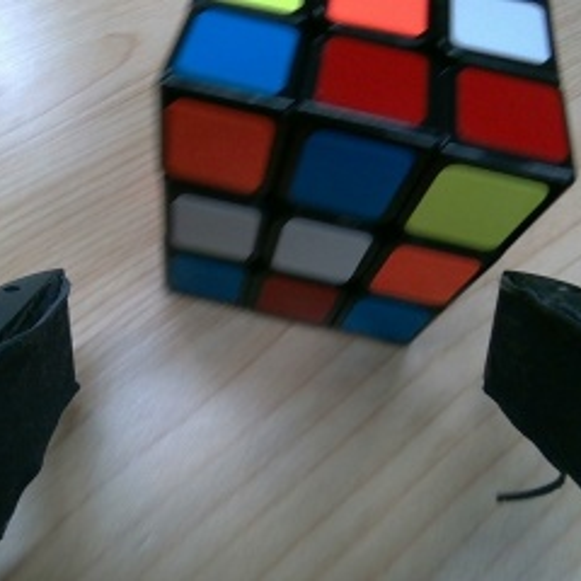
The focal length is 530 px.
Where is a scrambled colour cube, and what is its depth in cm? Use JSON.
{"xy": [361, 170], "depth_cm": 7.9}
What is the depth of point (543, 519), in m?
0.101
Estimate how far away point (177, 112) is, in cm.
7.7
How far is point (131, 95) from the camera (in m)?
0.147
